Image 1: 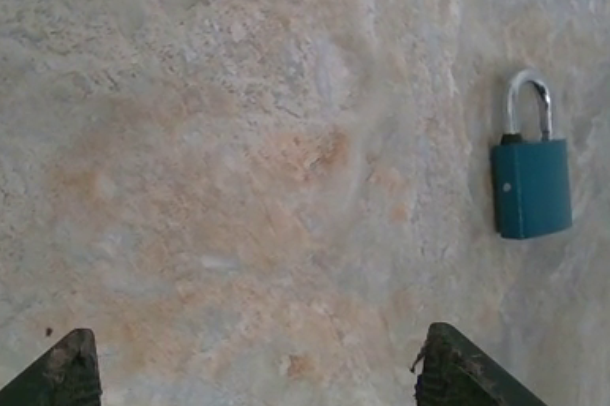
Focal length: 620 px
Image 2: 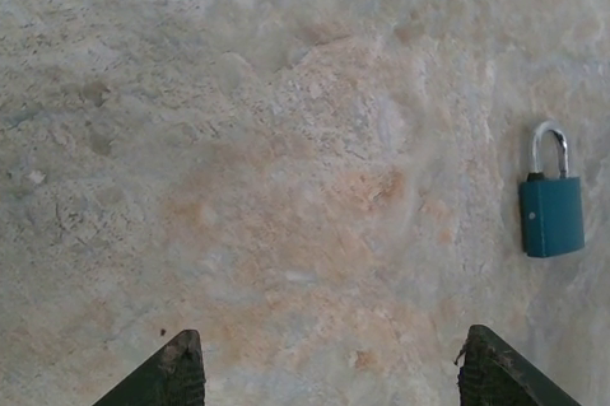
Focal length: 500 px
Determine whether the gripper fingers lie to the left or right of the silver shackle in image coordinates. left
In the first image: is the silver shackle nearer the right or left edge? right
